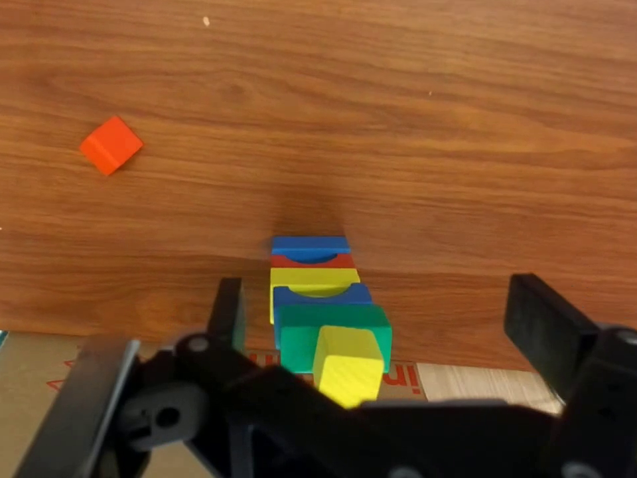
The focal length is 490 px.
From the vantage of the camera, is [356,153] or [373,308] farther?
[356,153]

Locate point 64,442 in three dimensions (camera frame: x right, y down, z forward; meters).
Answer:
(-0.044, 0.035, 0.082)

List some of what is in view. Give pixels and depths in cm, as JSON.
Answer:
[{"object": "yellow block", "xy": [352, 368], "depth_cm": 23.3}, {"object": "green block", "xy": [298, 336], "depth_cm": 26.2}]

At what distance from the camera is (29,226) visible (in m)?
0.381

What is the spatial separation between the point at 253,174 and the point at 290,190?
31 mm

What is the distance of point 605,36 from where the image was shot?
35.3cm

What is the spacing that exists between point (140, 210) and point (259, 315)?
0.133 meters

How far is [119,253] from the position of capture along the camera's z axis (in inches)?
15.52

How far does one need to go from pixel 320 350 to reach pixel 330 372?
17mm

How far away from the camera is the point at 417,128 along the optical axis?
370 mm

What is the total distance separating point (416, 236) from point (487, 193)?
0.210 ft

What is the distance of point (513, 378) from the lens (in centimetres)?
45.8

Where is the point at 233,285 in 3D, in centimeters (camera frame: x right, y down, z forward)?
(-2.6, 1.4, 14.8)

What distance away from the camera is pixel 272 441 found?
0.086 metres

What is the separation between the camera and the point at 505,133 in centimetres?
37.5

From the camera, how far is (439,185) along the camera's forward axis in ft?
1.273

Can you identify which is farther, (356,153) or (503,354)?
(503,354)

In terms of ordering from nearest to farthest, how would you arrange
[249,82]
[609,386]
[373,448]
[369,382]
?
[373,448], [609,386], [369,382], [249,82]
